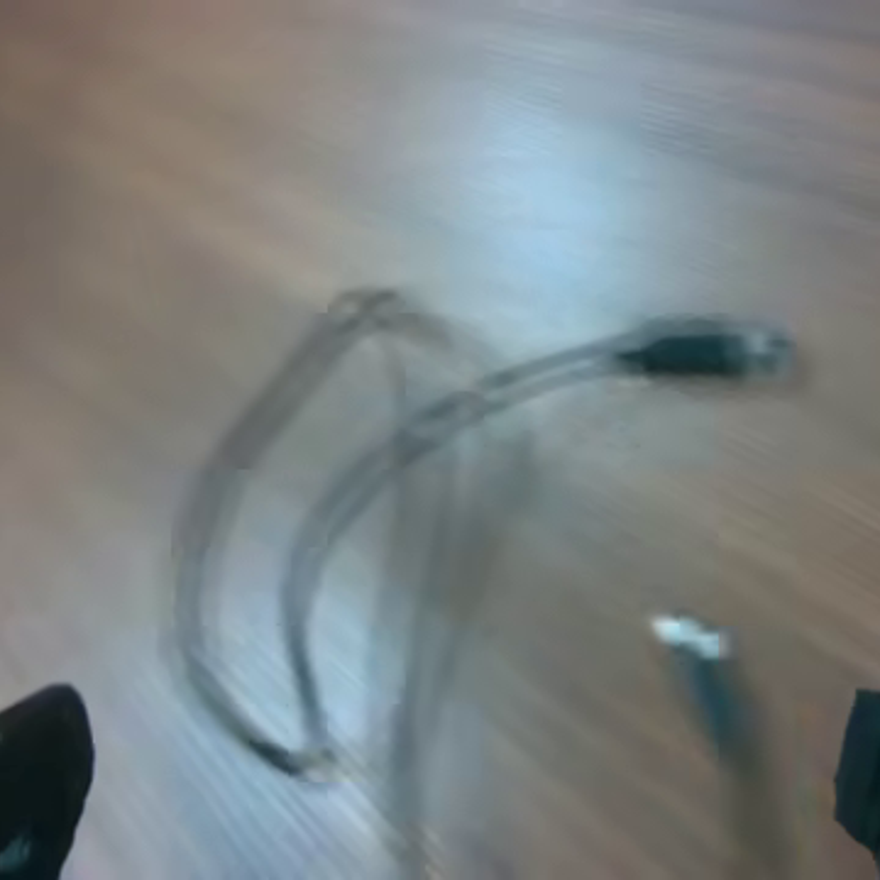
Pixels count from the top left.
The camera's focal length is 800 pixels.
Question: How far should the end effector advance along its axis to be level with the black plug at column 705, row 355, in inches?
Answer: about 5.8 inches

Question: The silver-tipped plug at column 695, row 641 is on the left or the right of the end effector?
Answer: right

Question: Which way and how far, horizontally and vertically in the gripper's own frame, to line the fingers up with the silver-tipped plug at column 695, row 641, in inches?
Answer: 2.4 inches to the right / 3.0 inches down

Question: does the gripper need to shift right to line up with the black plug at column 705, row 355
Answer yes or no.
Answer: yes

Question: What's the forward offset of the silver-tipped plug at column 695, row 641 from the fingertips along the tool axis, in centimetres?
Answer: about 10.9 centimetres

